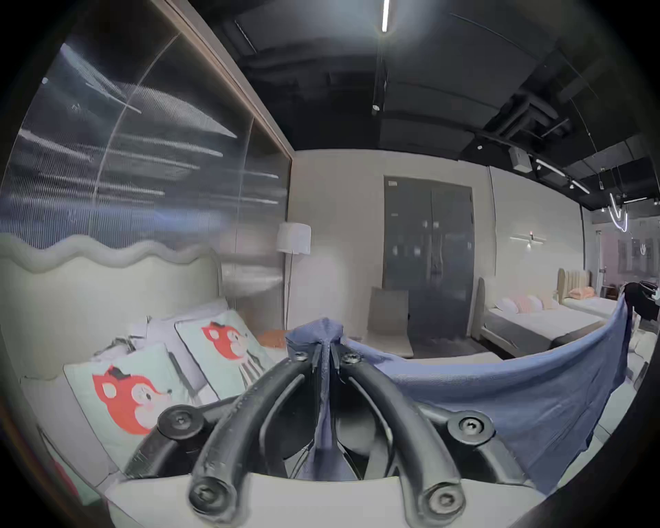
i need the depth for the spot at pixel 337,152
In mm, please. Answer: 2663
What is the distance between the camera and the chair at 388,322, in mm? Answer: 1728
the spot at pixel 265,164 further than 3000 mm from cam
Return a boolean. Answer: false
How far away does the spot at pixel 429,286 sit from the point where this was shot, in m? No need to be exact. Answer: 2.56
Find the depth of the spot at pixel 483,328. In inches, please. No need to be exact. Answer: 85
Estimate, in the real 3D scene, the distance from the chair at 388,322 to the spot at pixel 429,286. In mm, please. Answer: 1223
